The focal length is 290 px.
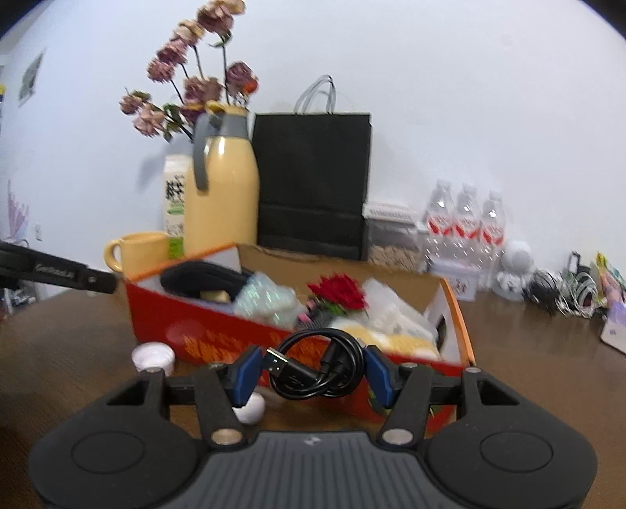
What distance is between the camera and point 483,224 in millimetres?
543

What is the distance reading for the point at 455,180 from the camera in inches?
22.59

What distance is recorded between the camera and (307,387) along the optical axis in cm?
13.5

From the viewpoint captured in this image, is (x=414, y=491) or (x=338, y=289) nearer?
(x=414, y=491)

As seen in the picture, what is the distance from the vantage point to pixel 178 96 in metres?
0.635

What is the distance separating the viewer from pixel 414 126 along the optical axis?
0.560 m

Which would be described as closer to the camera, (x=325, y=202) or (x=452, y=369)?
(x=452, y=369)

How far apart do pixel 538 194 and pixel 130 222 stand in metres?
1.189

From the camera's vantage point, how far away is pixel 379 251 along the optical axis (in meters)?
0.533

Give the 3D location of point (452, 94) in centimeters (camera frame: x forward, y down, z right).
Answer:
(51.1, -43.5, 32.1)

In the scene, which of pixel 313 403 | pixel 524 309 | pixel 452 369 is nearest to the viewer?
pixel 452 369

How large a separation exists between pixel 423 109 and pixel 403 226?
31.3 cm

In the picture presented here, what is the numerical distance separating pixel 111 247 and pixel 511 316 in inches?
29.79

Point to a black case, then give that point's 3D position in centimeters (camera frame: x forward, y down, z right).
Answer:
(202, 280), at (31.0, -0.2, -12.4)

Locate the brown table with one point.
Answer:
(59,352)

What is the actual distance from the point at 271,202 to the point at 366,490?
587mm

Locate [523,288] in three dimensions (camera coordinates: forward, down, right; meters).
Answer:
(0.556, 0.013, 0.494)

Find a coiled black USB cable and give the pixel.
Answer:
[319, 369]

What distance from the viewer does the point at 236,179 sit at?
448 mm

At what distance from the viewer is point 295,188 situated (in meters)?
0.561
